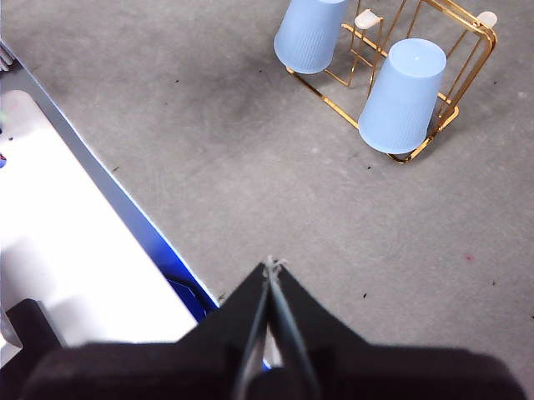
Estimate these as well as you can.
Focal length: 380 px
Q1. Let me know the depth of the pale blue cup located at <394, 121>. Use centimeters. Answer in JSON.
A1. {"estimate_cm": 40.3}

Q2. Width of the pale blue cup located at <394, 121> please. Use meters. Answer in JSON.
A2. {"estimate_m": 0.066}

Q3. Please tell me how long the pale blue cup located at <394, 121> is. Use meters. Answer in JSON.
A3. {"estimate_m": 0.122}

